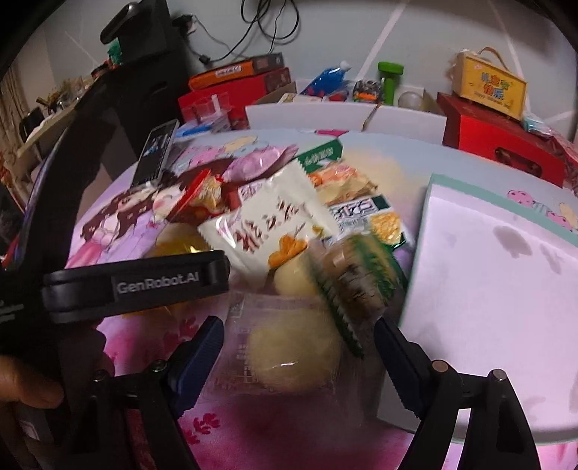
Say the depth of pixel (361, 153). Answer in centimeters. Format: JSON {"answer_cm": 29.6}
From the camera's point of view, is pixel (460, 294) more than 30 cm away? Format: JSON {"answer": false}
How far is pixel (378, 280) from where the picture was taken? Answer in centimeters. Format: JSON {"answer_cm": 11.9}
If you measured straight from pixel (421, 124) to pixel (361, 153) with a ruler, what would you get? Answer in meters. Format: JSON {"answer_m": 0.168}
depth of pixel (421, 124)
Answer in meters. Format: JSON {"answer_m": 0.334}
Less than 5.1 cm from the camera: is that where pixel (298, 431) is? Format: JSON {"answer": false}
